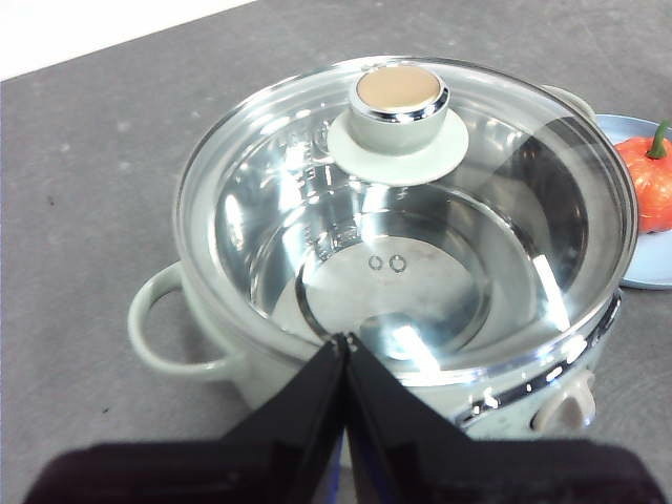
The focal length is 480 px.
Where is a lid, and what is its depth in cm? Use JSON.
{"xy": [433, 209], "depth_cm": 37.0}
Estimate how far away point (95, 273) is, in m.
0.418
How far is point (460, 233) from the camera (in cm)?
36.2
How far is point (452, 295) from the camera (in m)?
0.352
